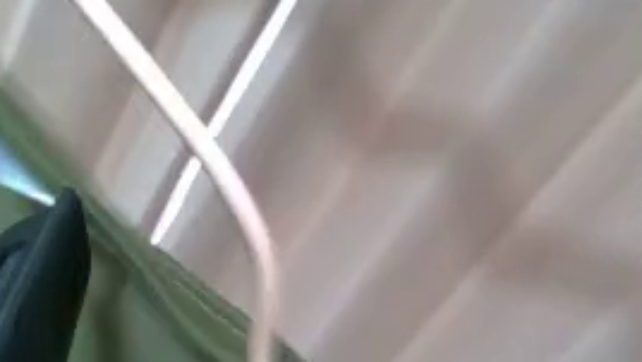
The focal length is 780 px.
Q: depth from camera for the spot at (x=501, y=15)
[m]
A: 0.61
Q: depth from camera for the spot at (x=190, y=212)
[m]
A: 0.78
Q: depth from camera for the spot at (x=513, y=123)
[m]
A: 0.64
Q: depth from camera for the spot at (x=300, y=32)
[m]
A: 0.66
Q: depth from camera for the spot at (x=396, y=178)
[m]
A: 0.69
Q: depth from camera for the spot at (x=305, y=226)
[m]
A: 0.73
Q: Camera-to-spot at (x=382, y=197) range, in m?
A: 0.70
